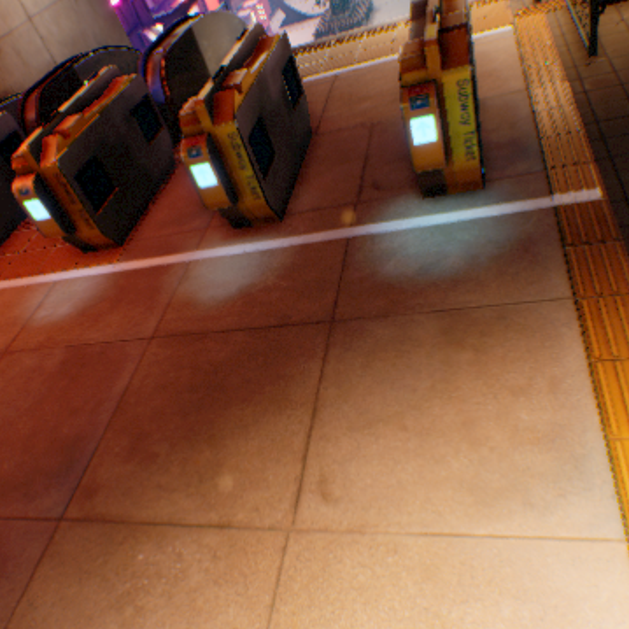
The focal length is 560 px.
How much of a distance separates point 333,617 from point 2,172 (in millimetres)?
6453

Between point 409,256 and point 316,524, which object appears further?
point 409,256

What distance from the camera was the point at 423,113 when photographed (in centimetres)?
391

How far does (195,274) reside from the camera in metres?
4.88

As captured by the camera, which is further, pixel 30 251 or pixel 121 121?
pixel 30 251

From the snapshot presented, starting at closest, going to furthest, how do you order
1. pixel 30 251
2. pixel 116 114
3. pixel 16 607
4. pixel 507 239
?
pixel 16 607, pixel 507 239, pixel 116 114, pixel 30 251

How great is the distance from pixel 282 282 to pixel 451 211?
144 centimetres

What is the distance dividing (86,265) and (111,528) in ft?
10.4

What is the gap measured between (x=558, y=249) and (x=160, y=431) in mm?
2888

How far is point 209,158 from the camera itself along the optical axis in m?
4.41

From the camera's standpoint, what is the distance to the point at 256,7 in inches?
1231

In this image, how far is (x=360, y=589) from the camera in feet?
8.27

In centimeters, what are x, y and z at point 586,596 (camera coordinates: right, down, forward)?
(109, 114, 226)

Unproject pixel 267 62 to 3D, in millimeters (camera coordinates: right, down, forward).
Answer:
(-437, -2272, 5127)

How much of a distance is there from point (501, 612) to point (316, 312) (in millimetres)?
2261

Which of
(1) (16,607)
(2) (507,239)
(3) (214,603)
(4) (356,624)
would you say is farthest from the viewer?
(2) (507,239)

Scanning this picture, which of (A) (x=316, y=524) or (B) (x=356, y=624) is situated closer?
(B) (x=356, y=624)

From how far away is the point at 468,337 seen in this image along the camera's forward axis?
11.3 ft

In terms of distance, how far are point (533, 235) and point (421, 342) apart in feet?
3.95

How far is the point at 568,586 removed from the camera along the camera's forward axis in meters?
2.30

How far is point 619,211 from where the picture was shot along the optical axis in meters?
3.91

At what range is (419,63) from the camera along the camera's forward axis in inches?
153

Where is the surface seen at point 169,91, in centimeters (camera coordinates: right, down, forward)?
(-176, -267, 678)
